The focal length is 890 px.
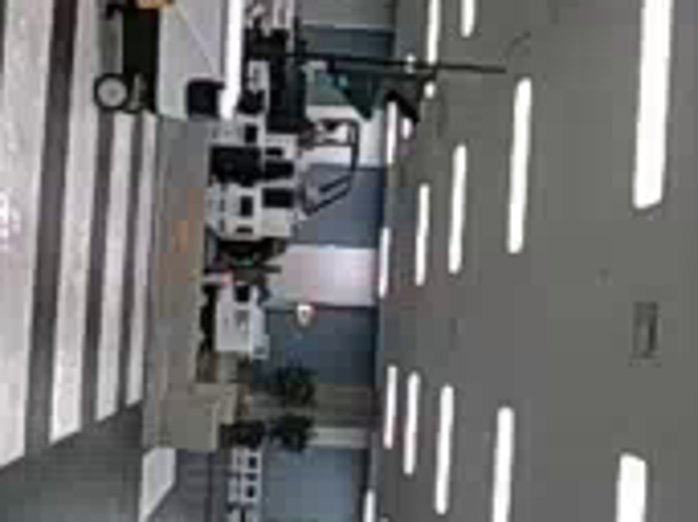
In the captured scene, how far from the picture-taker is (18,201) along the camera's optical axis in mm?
3280

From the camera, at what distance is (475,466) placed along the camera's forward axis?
7.305 meters

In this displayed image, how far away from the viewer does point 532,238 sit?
244.74 inches

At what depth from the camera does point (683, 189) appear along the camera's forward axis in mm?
3982

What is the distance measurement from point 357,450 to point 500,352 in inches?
267.93

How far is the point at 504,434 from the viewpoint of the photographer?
6.448m

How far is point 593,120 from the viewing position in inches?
203.00

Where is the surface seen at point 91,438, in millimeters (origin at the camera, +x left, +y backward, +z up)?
(1415, -4700, -975)

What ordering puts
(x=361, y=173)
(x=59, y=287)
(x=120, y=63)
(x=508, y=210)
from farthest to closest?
(x=361, y=173), (x=508, y=210), (x=120, y=63), (x=59, y=287)

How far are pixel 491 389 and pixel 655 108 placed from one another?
3208mm

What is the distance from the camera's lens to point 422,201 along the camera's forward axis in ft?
36.451

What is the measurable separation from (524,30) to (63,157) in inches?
159.01

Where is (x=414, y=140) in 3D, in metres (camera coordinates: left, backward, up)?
(-0.817, -11.991, 1.573)

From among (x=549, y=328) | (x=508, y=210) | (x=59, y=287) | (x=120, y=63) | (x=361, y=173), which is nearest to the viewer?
(x=59, y=287)

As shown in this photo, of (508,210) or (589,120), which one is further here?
(508,210)

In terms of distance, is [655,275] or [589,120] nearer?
[655,275]

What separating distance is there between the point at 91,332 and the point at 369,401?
8848mm

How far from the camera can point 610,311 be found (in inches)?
183.65

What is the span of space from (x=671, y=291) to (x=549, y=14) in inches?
113.42

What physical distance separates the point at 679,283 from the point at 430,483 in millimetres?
5698

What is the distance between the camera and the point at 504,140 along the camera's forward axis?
7.238m

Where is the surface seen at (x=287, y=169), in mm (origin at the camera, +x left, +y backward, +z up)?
(712, -9979, 1016)
